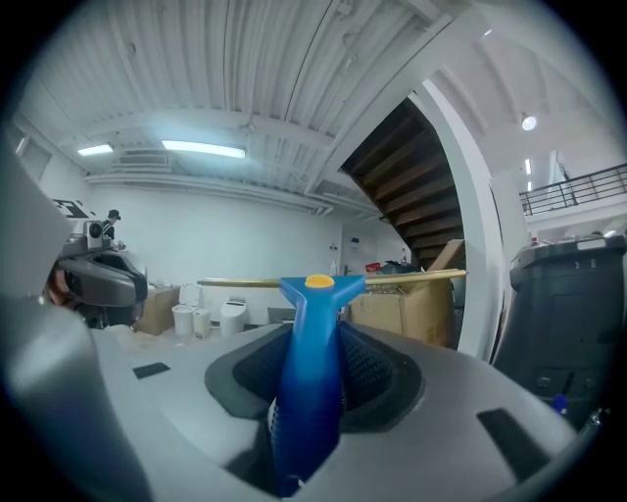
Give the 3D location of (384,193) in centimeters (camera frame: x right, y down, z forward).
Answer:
(104.5, -84.3, 198.9)

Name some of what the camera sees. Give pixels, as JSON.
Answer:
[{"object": "squeegee", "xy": [312, 392]}]

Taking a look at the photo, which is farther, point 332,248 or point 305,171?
point 332,248

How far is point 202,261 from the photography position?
232.7cm

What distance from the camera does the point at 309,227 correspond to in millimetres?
3235

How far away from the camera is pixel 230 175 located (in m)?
2.463

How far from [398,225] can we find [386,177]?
0.883 metres

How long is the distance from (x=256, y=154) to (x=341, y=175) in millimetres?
1396

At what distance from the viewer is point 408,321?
1.688 feet

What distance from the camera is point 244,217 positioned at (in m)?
2.726

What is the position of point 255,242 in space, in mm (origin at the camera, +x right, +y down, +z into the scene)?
(-1145, -153, 2761)

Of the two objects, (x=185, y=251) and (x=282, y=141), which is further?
(x=185, y=251)

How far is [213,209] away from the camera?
2494 millimetres

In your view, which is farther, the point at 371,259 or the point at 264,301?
the point at 371,259

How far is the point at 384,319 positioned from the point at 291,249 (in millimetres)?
2557

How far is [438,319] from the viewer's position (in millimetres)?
579

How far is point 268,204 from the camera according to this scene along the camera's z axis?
2.945m

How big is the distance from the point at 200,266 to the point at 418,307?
3082 mm
